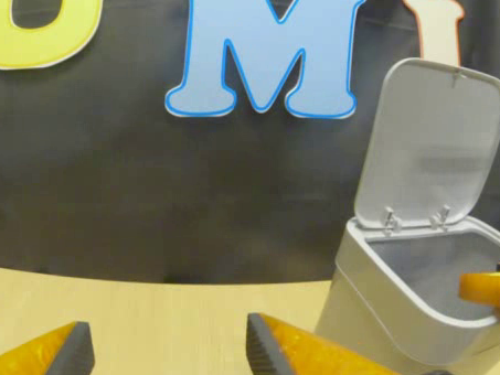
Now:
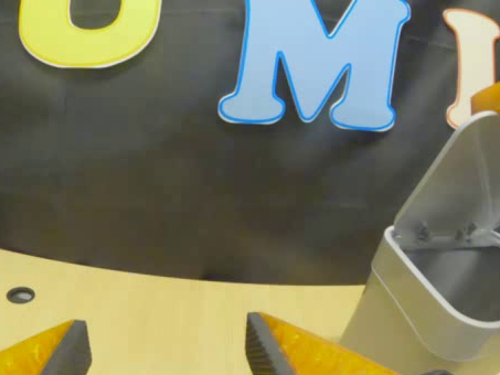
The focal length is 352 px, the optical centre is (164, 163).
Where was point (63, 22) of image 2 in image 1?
[5, 23]
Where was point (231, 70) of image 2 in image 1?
[177, 61]
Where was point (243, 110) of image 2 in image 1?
[192, 103]
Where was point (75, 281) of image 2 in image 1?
[33, 290]
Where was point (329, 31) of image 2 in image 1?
[279, 16]
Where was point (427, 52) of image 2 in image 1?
[386, 34]
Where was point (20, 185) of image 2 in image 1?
out of view
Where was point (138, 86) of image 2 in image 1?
[83, 84]
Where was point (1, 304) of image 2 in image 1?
out of view
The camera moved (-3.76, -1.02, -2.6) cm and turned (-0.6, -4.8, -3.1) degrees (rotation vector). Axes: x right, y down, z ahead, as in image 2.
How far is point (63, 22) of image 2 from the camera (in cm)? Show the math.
In image 1: (5, 23)
Lens distortion: too large to triangulate
Estimated depth ≈ 59.0 cm
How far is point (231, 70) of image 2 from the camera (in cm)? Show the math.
In image 1: (177, 61)
Lens distortion: too large to triangulate
Estimated depth ≈ 59.3 cm
